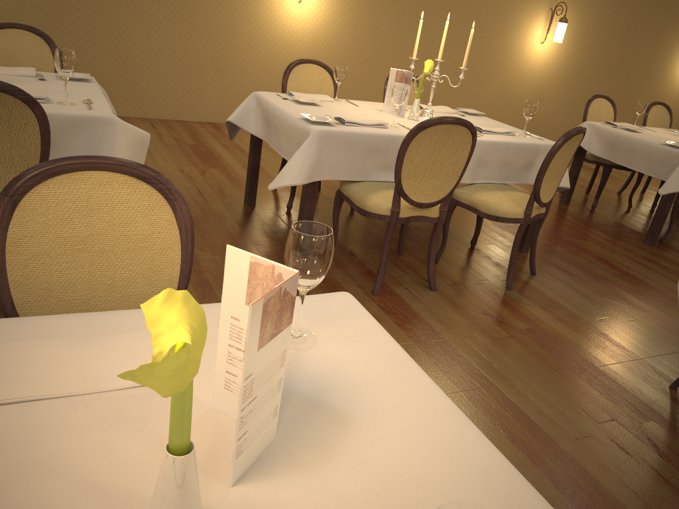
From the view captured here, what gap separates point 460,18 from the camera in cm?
688

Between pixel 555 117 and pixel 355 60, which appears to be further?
pixel 555 117

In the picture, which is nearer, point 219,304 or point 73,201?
point 219,304

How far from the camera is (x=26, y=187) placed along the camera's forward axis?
4.08 feet

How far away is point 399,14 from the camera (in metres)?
6.53

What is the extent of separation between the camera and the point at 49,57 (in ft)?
11.2

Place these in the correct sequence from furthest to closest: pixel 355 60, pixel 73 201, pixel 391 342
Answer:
1. pixel 355 60
2. pixel 73 201
3. pixel 391 342

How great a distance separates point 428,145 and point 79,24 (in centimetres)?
401

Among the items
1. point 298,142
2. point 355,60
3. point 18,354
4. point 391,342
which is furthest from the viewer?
point 355,60

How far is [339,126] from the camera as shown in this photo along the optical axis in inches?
122

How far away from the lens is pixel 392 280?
325 cm

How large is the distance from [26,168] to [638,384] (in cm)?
268

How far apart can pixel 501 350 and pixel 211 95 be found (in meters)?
4.41

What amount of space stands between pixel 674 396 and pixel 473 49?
5.51m

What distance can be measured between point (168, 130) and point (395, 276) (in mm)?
3223

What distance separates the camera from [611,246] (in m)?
4.44

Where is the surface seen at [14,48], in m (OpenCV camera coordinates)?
(-1.85, -1.17, 3.34)

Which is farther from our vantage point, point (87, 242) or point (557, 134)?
point (557, 134)

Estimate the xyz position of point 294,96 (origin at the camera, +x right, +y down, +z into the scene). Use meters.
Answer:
(-0.28, -0.98, 3.64)

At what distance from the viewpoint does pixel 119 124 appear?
2529 millimetres

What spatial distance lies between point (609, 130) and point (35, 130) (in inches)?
172

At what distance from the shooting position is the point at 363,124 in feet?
10.5

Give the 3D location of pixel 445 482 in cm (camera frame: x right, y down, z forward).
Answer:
(15, 33, 84)
